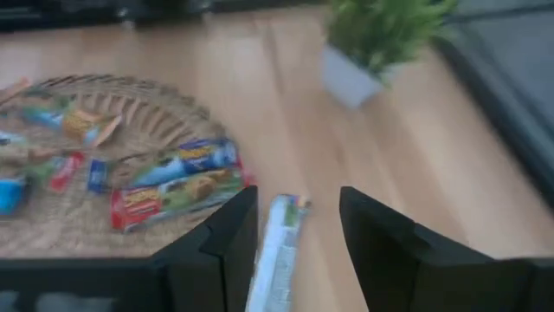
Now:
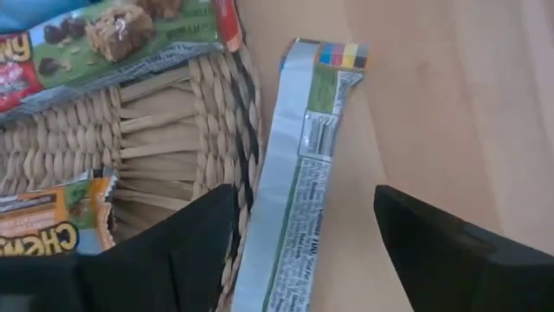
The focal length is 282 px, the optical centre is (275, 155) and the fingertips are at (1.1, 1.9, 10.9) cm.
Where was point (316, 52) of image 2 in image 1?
[286, 199]
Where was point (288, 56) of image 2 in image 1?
[274, 201]
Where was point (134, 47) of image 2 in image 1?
[206, 194]
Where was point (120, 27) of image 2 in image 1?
[201, 185]
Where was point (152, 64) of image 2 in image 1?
[209, 202]
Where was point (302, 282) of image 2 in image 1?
out of view
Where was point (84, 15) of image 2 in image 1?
[186, 180]
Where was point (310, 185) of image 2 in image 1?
[284, 262]
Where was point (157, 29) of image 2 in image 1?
[216, 187]
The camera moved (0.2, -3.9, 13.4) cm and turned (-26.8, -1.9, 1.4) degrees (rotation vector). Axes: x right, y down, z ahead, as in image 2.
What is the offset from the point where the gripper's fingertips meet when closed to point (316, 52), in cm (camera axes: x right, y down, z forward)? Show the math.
In image 1: (286, 199)
Lens distortion: small
With the camera's turn undone = (286, 199) rotated by (26.8, 1.9, -1.4) degrees = (296, 63)
Disparity in x = 296 - 316 = -20 px
Pixels from centre = 296 - 275 = 21 px
Depth = (focal length × move right - pixels from centre × move ahead) / disparity = (282 × 0.2 - 21 × 13.4) / (-20) = (56.4 - 281.4) / (-20) = -225 / (-20) = 11.2 cm
Right of the camera = (x - centre x) × depth / focal length = (316 - 275) × 11.2 / 282 = 1.6 cm
Down from the camera = (y - centre y) × depth / focal length = (52 - 155) × 11.2 / 282 = -4.1 cm
Offset = (right, down, depth) - fingertips = (1.6, -4.1, 11.2) - (1.1, 1.9, 10.9) = (0.5, -6.0, 0.3) cm
Is that point where the fingertips would close? no
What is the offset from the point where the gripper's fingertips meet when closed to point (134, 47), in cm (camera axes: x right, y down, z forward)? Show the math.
In image 1: (206, 194)
Lens distortion: small
With the camera's turn undone = (206, 194) rotated by (26.8, 1.9, -1.4) degrees = (212, 60)
Disparity in x = 212 - 134 = 78 px
Pixels from centre = 212 - 275 = -63 px
Depth = (focal length × move right - pixels from centre × move ahead) / disparity = (282 × 0.2 - (-63) × 13.4) / 78 = (56.4 - (-844.2)) / 78 = 900.6 / 78 = 11.5 cm
Right of the camera = (x - centre x) × depth / focal length = (134 - 275) × 11.5 / 282 = -5.8 cm
Down from the camera = (y - centre y) × depth / focal length = (47 - 155) × 11.5 / 282 = -4.4 cm
Offset = (right, down, depth) - fingertips = (-5.8, -4.4, 11.5) - (1.1, 1.9, 10.9) = (-6.9, -6.3, 0.6) cm
Is that point where the fingertips would close? no
